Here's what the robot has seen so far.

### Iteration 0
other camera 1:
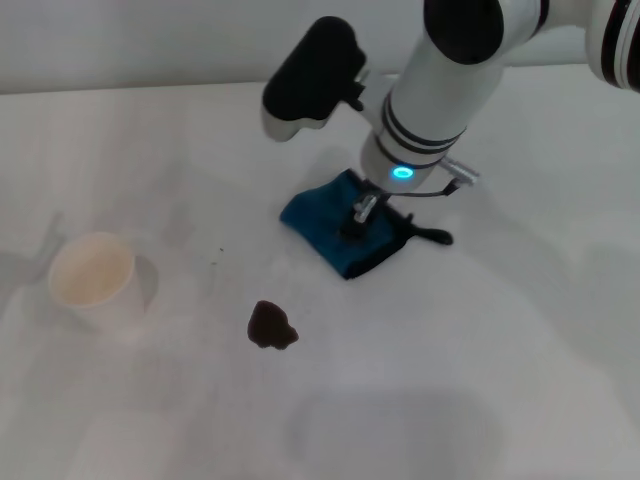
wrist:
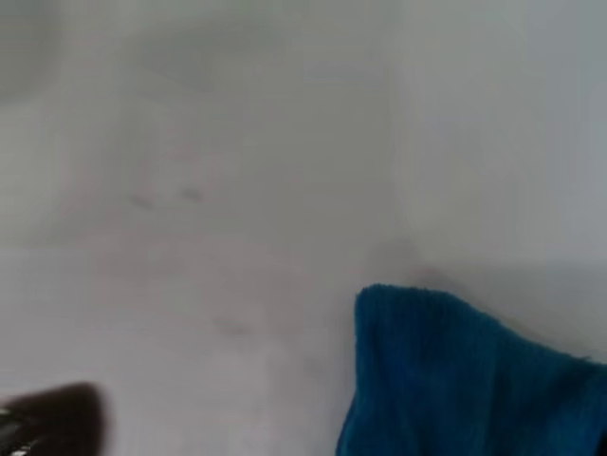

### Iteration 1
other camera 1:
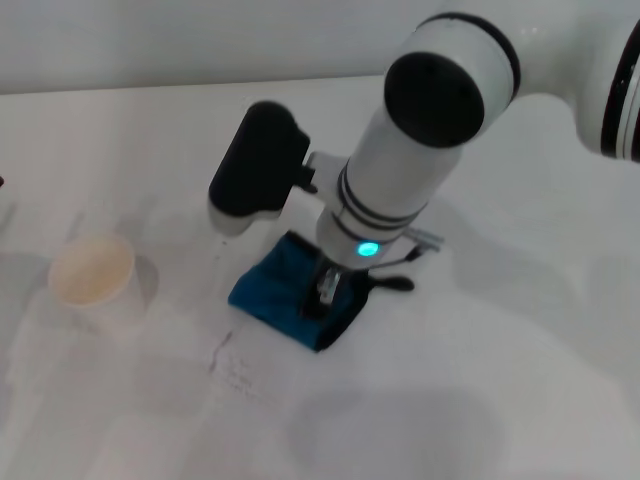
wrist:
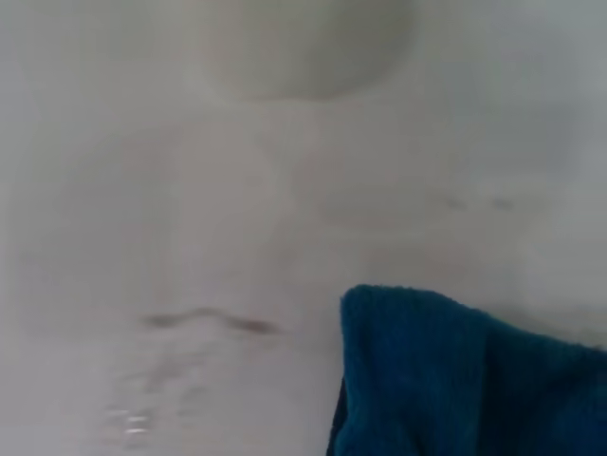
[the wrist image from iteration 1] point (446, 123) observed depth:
24 cm

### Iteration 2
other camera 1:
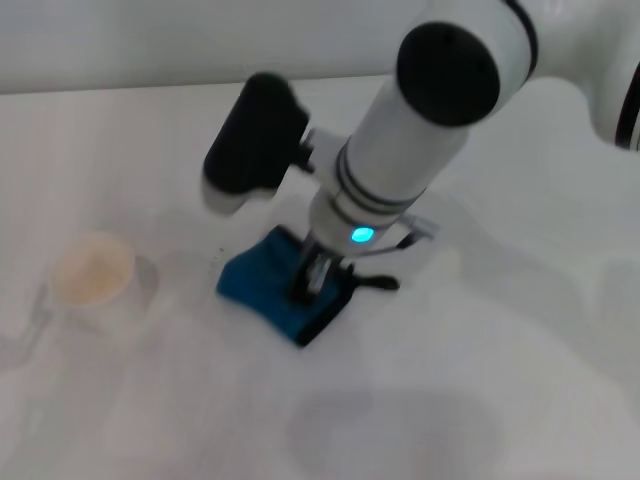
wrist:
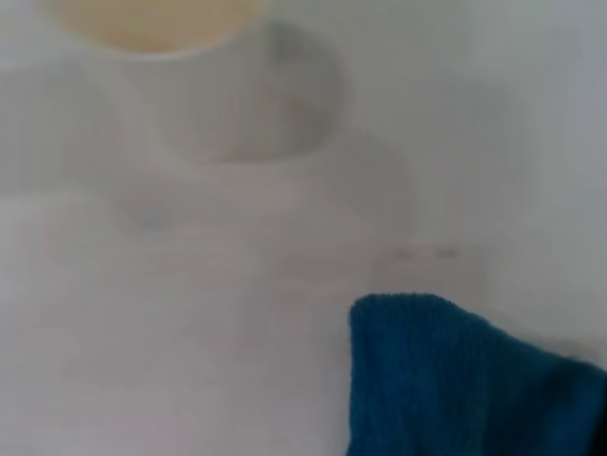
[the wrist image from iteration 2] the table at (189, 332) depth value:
24 cm
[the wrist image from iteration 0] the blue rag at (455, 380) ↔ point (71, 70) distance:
19 cm
